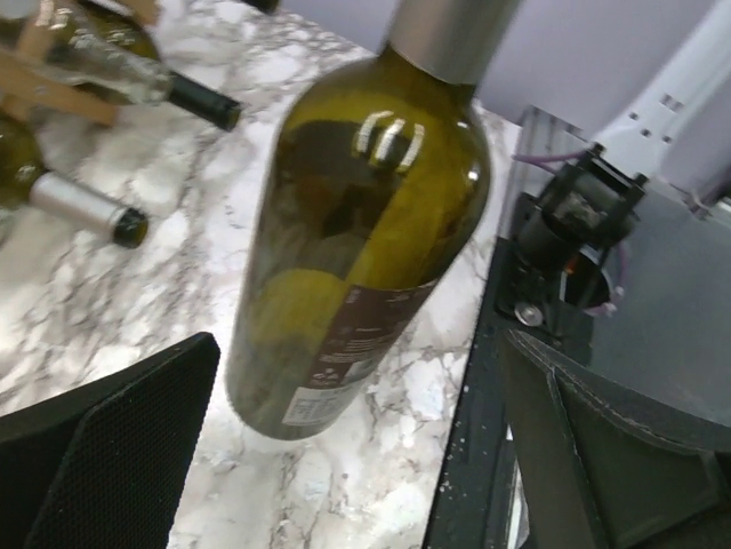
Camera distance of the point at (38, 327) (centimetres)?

36.4 centimetres or so.

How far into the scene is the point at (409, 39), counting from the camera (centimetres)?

12.5 centimetres from the camera.

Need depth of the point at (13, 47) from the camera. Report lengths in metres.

0.342 metres.

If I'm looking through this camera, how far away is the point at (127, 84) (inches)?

Approximately 13.2 inches.

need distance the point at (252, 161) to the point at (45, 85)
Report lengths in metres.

Somewhere around 0.192 metres.

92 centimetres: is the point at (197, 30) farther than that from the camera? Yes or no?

No.

